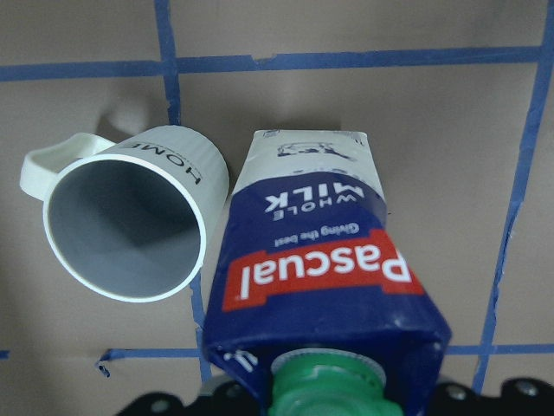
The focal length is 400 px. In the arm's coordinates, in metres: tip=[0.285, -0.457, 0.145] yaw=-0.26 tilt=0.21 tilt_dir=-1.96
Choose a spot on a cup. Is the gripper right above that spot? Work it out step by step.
Cup: at (132, 208)
Spot straight below the gripper: (299, 220)
Offset right in the image ≈ -0.119 m
Offset up in the image ≈ 0.017 m
Image right, in the arm's axes = (cos(yaw), sin(yaw)) = (cos(-0.26), sin(-0.26)) = (0.966, -0.257)
Image up, in the arm's axes = (-sin(yaw), cos(yaw)) = (0.257, 0.966)
Move = offset right × image right + offset up × image up = -0.119 × (0.966, -0.257) + 0.017 × (0.257, 0.966) = (-0.111, 0.047) m
Goal = tip + move = (0.285, -0.457) + (-0.111, 0.047) = (0.174, -0.410) m
Distance to move = √((-0.111)² + 0.047²) = 0.121 m
Lined up (within 0.02 m)? 0.121 ≥ 0.02, so no
